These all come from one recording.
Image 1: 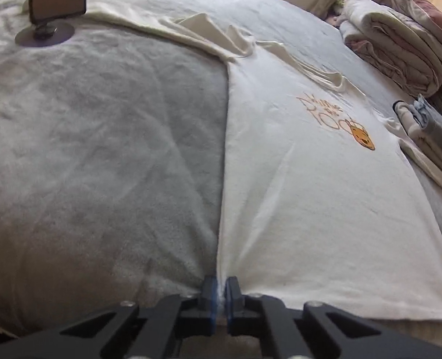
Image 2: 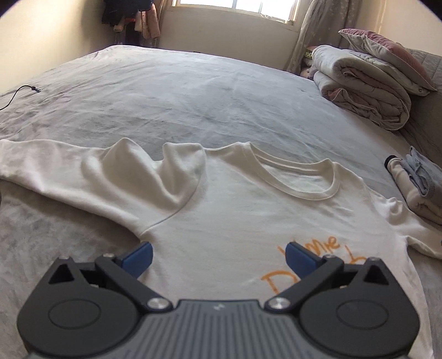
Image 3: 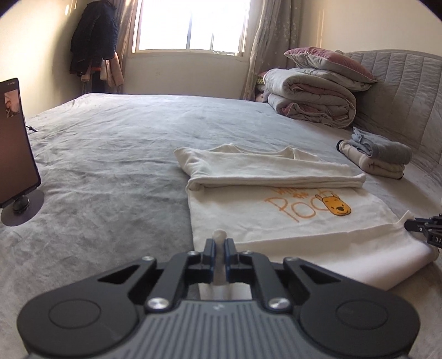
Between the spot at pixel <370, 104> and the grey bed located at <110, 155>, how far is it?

Roughly 137.1 centimeters in a straight line.

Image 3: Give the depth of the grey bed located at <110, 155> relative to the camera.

Close to 36.3 centimeters.

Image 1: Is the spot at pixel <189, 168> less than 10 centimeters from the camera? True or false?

false

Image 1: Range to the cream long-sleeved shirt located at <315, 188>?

Somewhere near 24.7 centimeters.

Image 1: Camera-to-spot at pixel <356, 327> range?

Looks like 7.2 centimeters.

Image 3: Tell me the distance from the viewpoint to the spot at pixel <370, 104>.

The camera is 92.5 centimeters from the spot at pixel <370, 104>.

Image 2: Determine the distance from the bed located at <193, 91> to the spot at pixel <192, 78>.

Around 15.9 centimeters, point to point.

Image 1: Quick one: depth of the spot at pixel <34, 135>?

The depth is 17.1 centimeters.

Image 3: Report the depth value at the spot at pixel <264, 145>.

Approximately 50.9 centimeters.

